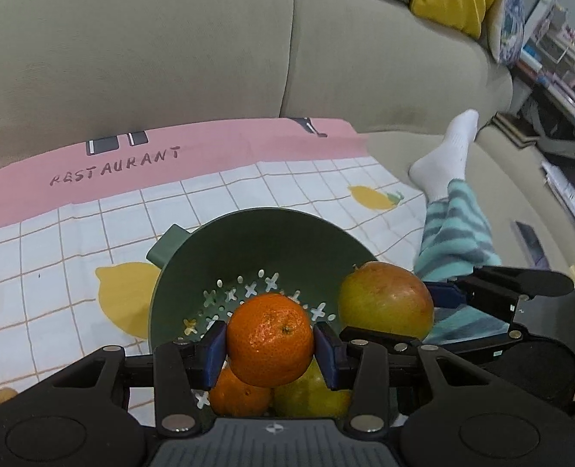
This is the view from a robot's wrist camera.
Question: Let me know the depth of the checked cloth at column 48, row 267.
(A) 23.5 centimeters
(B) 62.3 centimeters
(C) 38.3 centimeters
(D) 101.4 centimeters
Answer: A

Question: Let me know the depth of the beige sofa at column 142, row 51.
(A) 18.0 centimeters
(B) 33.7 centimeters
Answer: B

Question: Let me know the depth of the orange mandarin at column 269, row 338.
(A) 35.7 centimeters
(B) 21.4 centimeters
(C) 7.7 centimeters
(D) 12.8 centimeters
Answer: D

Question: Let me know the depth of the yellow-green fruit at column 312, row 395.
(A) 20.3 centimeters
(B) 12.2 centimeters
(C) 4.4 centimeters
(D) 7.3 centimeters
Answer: A

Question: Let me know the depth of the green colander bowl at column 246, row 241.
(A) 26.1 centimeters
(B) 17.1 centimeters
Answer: A

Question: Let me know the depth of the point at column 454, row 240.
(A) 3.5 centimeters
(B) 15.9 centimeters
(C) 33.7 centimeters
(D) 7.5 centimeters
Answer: C

